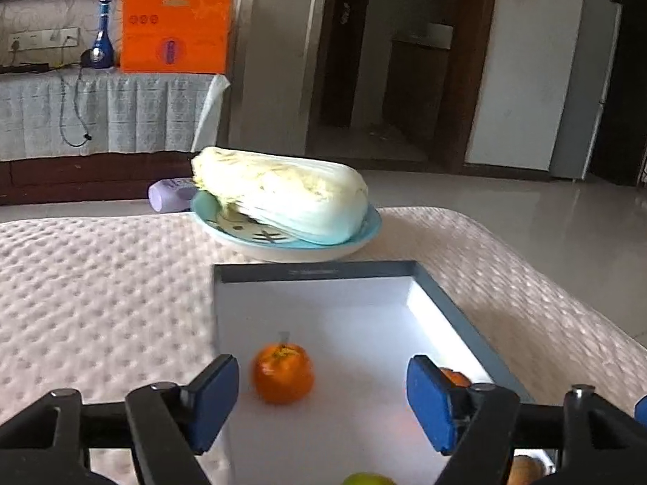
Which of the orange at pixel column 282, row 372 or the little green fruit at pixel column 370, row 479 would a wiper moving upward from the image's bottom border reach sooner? The little green fruit.
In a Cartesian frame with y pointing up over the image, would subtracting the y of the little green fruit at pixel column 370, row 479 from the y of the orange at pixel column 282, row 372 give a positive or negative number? Positive.
